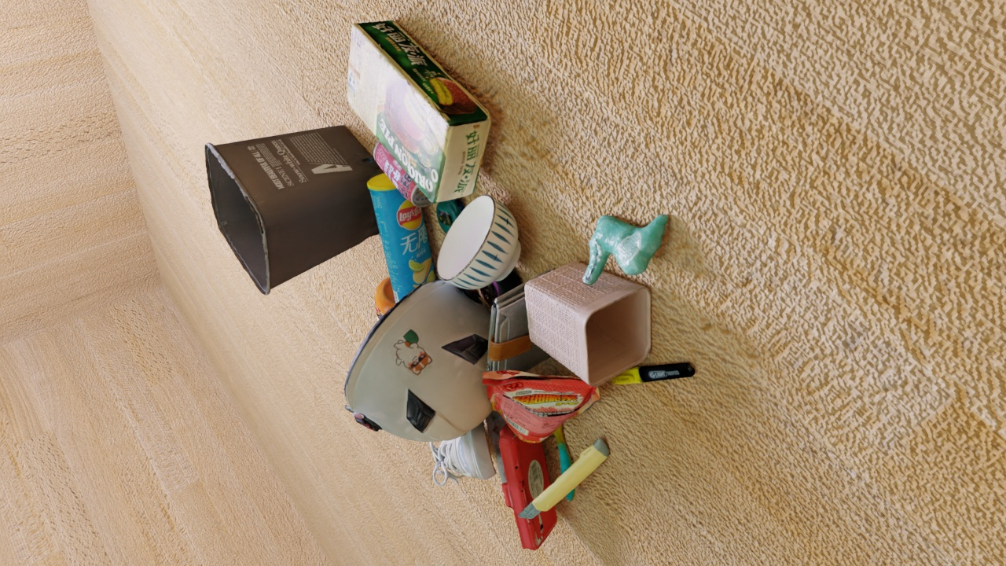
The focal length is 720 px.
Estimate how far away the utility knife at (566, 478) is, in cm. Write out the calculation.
Edge pixels: (528, 518), (606, 442)
Actual size parallel to the image plane ≈ 14.3 cm
Apparent size = √((606 - 528)² + (518 - 442)²) = 109 px
Distance = focal length × actual size / apparent size = 720 × 14.3 / 109 = 94.5 cm
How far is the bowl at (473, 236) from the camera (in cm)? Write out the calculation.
Edge pixels: (479, 196), (478, 289)
Actual size parallel to the image plane ≈ 11.3 cm
Apparent size = √((479 - 478)² + (289 - 196)²) = 93 px
Distance = focal length × actual size / apparent size = 720 × 11.3 / 93 = 87.5 cm
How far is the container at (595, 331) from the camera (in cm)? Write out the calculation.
Edge pixels: (527, 323), (651, 323)
Actual size parallel to the image plane ≈ 13.2 cm
Apparent size = 651 - 527 = 124 px
Distance = focal length × actual size / apparent size = 720 × 13.2 / 124 = 76.6 cm
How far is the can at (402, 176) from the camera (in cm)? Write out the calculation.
Edge pixels: (375, 146), (425, 207)
Actual size parallel to the image plane ≈ 10.5 cm
Apparent size = √((425 - 375)² + (207 - 146)²) = 79 px
Distance = focal length × actual size / apparent size = 720 × 10.5 / 79 = 95.7 cm
